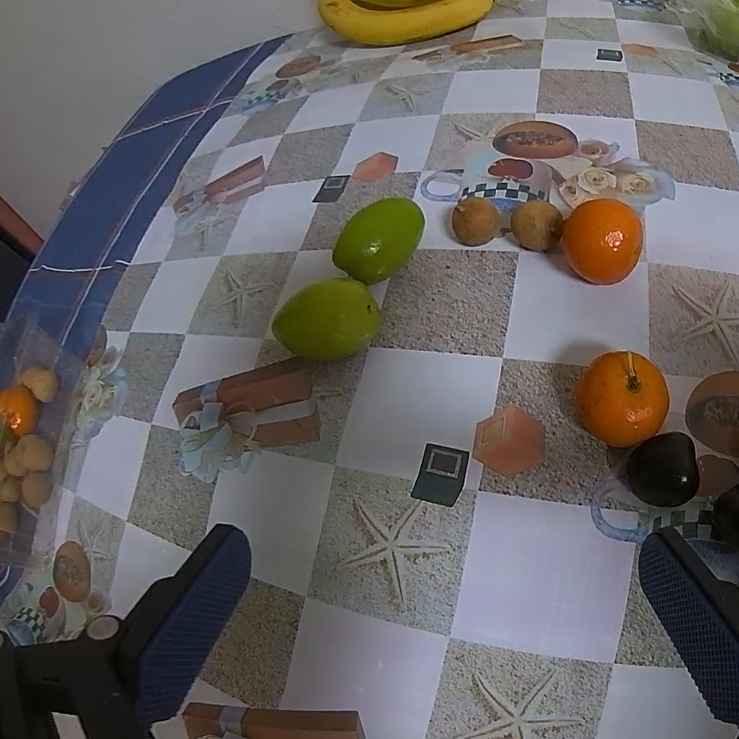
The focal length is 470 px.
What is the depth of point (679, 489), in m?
0.154
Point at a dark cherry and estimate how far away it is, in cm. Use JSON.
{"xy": [663, 471], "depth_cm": 15.6}
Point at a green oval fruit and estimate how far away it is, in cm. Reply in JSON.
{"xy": [332, 316], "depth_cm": 20.3}
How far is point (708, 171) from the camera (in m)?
0.224
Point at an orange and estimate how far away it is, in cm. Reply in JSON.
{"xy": [604, 233], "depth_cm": 18.7}
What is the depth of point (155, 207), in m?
0.343
